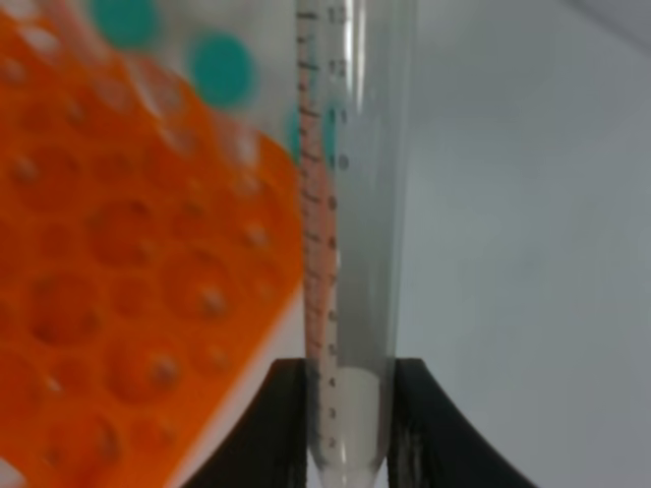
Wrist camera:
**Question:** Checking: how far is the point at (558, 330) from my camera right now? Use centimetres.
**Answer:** That's 32.0 cm.

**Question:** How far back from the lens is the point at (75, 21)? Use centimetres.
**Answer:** 27.4 cm or so.

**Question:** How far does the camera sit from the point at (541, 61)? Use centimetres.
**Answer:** The point at (541, 61) sits about 36.3 cm away.

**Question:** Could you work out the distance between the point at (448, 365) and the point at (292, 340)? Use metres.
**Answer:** About 0.079 m.

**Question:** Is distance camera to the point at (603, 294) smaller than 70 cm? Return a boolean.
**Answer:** True

